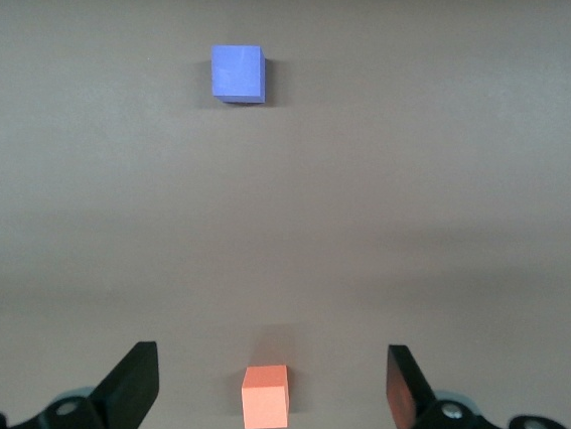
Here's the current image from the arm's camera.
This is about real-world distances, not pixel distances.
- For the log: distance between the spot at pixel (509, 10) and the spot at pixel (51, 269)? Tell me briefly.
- About 74.4 cm, straight-line.
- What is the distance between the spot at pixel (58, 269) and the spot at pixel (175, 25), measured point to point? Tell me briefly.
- Roughly 38.9 cm in a straight line.
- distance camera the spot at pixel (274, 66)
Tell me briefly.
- The spot at pixel (274, 66) sits about 53.1 cm away.
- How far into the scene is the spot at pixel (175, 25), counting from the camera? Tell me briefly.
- Looks like 52.8 cm.
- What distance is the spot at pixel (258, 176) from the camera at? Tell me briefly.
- It's roughly 55.4 cm from the lens.
